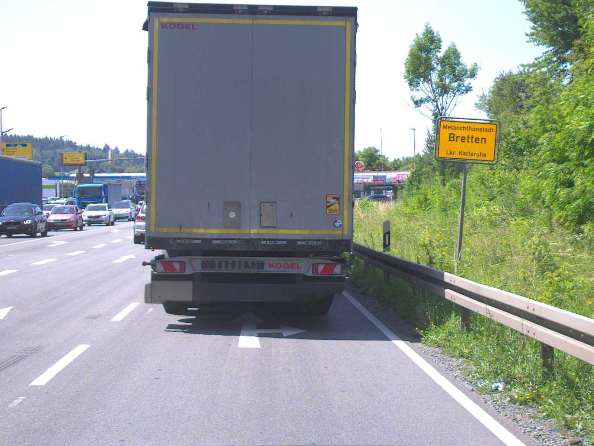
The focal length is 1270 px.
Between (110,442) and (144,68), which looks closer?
(110,442)

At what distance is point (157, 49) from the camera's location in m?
14.8

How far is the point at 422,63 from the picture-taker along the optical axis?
60149 millimetres

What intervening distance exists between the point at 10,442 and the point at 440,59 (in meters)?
53.7

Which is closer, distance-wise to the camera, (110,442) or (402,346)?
(110,442)

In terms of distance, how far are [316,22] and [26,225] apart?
42.4 meters

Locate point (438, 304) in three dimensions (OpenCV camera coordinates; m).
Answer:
(1.73, 0.99, 15.54)

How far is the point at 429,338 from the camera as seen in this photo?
604 inches

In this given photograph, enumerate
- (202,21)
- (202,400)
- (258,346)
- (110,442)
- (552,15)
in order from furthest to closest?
(552,15)
(202,21)
(258,346)
(202,400)
(110,442)

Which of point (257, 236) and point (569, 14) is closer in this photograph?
point (257, 236)

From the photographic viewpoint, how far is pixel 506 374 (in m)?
11.1

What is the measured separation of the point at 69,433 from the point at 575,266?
44.0 feet

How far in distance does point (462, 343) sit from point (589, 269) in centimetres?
709

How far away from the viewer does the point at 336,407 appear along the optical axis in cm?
987

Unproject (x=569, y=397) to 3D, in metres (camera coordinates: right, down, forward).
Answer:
(2.07, 1.31, 9.65)

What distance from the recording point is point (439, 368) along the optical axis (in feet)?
41.0

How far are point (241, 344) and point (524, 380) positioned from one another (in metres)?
4.62

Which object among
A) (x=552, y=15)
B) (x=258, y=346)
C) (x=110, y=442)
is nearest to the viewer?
(x=110, y=442)

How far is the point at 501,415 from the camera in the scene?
9657 mm

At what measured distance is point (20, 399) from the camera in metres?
10.0

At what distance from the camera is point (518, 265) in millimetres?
23604

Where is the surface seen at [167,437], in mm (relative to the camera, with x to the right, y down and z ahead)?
(-875, 1432, 8582)

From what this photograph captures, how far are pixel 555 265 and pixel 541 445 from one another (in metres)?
12.0
